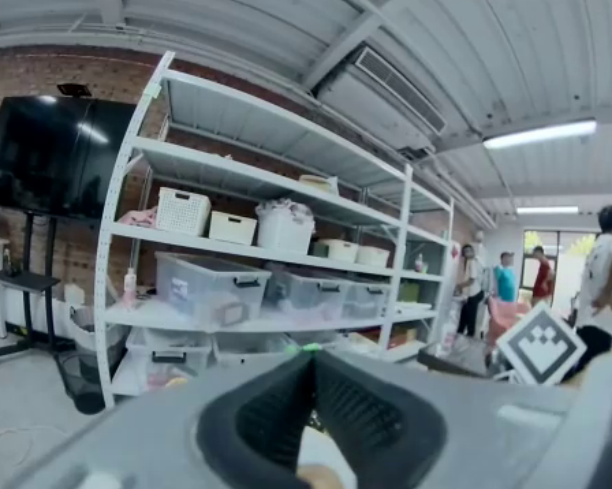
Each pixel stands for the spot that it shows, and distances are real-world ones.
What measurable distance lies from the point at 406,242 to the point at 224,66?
278.0cm

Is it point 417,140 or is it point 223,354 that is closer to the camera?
point 223,354

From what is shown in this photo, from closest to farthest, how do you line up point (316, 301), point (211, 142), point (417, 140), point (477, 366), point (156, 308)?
point (477, 366) → point (156, 308) → point (316, 301) → point (211, 142) → point (417, 140)

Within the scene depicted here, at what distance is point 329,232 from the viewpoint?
199.8cm

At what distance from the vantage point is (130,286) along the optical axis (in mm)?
789

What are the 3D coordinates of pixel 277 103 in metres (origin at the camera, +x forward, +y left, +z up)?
(1.694, 0.256, 1.307)

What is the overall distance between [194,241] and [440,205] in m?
2.30

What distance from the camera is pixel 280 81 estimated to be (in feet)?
5.07

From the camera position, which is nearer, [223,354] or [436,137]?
[223,354]

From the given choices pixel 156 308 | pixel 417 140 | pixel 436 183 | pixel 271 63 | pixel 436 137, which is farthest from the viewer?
pixel 436 183

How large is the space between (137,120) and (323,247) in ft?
4.17

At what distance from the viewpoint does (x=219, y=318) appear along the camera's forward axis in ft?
2.97

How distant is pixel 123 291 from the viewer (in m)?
1.19

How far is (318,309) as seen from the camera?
4.233ft

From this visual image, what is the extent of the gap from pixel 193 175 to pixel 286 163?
32.31 inches

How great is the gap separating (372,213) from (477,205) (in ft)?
10.35

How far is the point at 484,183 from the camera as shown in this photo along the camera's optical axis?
3026 millimetres

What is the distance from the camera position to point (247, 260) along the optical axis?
5.380 feet

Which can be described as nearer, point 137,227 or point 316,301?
point 137,227

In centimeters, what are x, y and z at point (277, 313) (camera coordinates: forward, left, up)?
(131.8, 18.5, -45.8)

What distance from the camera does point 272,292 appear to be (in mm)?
1495

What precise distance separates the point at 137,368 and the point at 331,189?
4.984ft

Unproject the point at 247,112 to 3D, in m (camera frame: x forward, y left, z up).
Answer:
(1.128, 0.354, 0.813)
